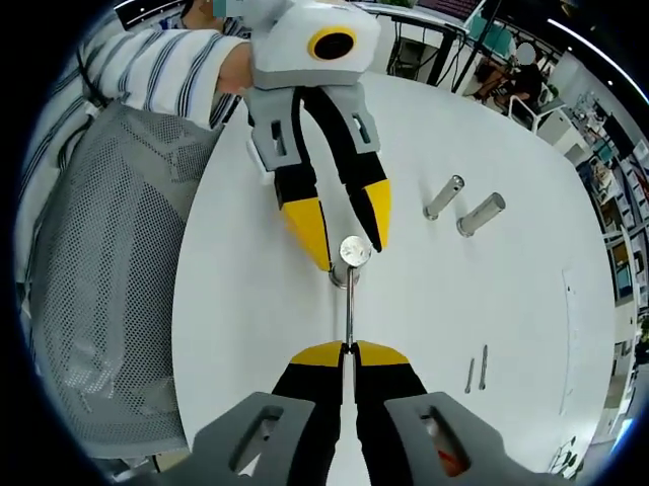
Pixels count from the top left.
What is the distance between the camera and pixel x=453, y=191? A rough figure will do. 169 mm
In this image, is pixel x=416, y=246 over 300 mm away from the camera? nope
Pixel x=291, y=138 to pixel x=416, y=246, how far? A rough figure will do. 153 mm
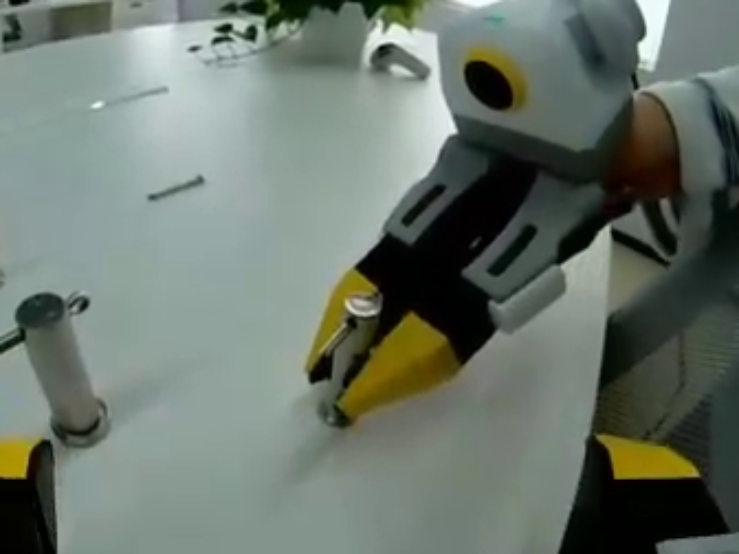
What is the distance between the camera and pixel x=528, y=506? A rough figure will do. 174 mm
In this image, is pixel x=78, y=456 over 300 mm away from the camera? nope
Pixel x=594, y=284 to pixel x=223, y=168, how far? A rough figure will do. 316 mm
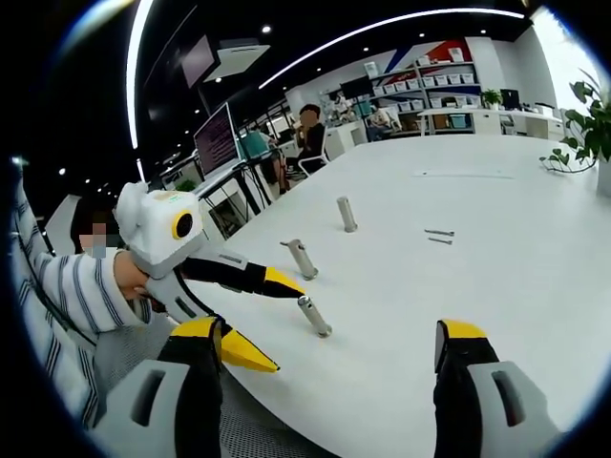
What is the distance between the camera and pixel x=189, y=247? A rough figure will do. 163 mm
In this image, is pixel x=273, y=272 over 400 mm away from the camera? nope
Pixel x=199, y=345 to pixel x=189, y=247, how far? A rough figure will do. 121 mm
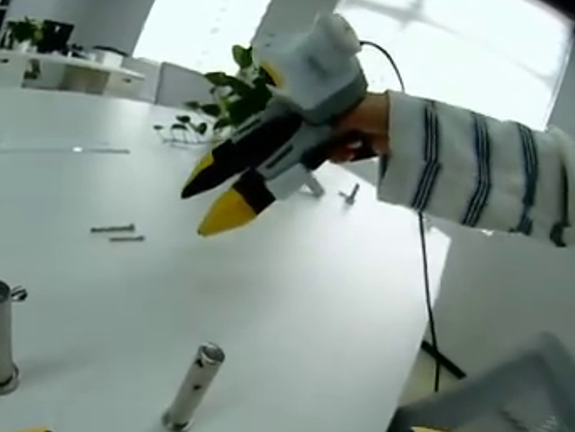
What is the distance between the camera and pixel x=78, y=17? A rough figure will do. 4206 mm
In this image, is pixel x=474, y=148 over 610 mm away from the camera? nope
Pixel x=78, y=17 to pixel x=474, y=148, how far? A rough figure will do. 5978 mm
